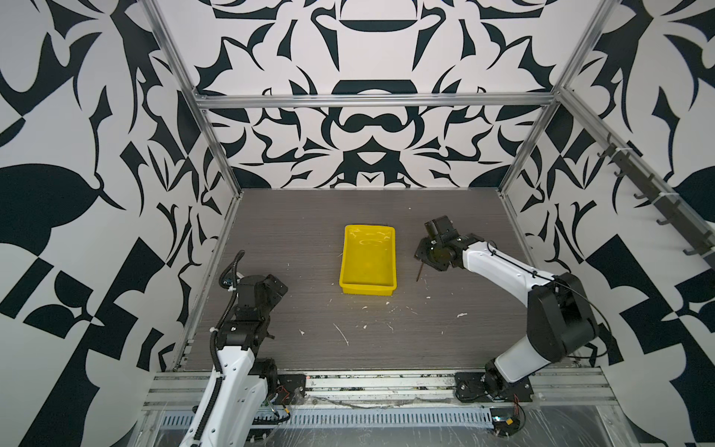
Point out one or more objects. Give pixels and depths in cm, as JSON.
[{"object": "yellow plastic bin", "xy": [367, 267], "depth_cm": 99.2}, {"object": "small electronics board with wires", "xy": [506, 420], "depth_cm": 71.4}]
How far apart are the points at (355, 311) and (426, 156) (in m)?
0.68
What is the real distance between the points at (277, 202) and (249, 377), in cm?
77.4
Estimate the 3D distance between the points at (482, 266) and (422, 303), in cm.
36.3
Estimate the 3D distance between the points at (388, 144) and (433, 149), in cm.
18.2
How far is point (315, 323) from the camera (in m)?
0.87
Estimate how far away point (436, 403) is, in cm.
73.2
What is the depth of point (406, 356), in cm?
81.4
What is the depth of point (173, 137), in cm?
86.9
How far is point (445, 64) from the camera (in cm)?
88.2
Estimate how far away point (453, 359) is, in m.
0.81
